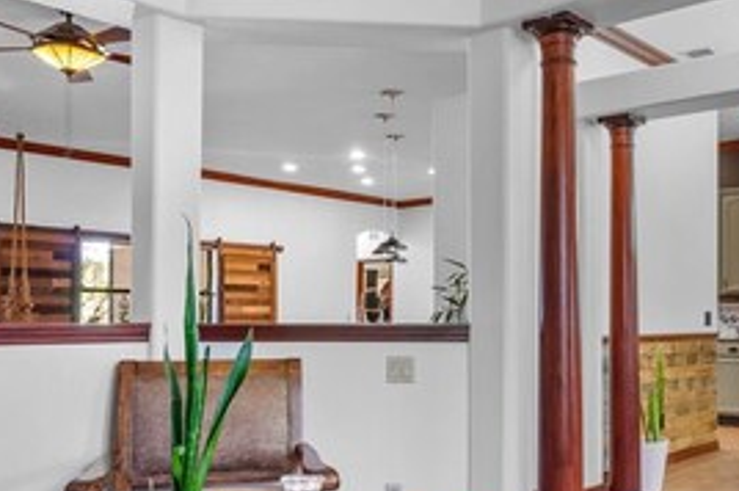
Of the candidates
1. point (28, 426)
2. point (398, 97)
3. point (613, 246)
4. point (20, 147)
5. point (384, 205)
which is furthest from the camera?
point (384, 205)

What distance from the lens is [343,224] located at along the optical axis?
10.8 m

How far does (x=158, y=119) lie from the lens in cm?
355

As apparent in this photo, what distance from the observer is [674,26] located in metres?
4.62

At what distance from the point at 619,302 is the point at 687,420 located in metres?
1.83

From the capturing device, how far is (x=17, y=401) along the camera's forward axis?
10.3 feet

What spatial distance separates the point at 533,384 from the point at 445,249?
2.52 m

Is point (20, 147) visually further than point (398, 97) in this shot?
Yes

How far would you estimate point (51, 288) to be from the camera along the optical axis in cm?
815

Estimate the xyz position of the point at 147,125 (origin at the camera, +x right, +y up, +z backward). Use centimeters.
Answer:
(-86, 46, -357)

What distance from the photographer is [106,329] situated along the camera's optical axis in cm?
334

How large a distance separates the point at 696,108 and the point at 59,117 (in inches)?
195

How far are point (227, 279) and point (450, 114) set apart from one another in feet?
13.9

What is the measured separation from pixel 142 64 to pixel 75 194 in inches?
198

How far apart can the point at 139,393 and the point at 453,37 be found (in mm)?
1895

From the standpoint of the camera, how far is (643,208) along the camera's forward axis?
556 centimetres

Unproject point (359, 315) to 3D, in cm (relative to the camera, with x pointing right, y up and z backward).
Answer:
(-8, -95, -1114)

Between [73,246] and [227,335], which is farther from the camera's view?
[73,246]

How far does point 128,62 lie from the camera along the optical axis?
559 centimetres

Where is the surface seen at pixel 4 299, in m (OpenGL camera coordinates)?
(-3.12, -0.50, -7.86)

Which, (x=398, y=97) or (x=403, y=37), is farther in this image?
(x=398, y=97)

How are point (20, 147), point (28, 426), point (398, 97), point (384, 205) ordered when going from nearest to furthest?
point (28, 426) → point (398, 97) → point (20, 147) → point (384, 205)

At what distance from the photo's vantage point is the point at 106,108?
681 centimetres
